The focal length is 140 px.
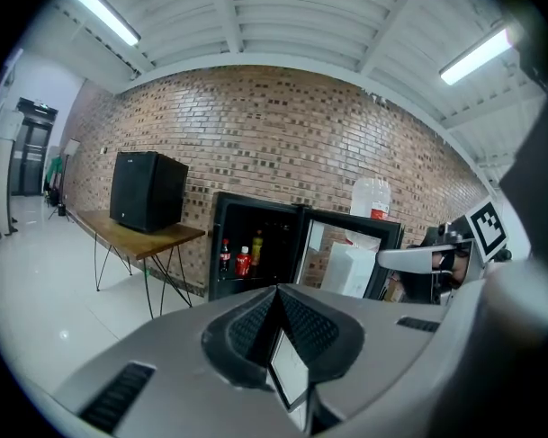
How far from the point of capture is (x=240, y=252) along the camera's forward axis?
2.326ft

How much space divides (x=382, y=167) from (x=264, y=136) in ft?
3.787

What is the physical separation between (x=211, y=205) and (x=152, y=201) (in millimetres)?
503

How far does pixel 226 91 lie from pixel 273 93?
47.0cm

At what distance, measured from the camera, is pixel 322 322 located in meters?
0.058

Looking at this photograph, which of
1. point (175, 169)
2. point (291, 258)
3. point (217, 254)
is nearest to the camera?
point (217, 254)

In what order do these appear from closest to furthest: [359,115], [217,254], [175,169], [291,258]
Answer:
[217,254] → [291,258] → [175,169] → [359,115]

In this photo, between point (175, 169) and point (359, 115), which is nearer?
point (175, 169)

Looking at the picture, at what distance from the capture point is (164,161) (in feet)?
2.175

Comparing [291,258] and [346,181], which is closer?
[291,258]

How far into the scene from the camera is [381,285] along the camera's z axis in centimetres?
23.9

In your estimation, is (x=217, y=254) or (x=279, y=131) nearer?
(x=217, y=254)

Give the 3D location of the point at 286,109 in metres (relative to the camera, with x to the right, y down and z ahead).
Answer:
(0.113, -0.979, 0.999)

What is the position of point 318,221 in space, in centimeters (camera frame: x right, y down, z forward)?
(16.8, 1.1, 49.4)

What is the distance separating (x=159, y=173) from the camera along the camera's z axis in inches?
25.64

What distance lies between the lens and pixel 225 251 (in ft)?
2.046

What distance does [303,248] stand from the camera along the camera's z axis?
0.570 m

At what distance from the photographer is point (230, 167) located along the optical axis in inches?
42.22

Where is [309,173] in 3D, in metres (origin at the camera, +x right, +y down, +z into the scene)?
(0.299, -0.380, 1.069)

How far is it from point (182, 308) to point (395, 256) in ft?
4.885

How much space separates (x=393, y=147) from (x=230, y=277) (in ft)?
5.908

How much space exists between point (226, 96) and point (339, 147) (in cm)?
117.9

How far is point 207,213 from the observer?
1.123 meters
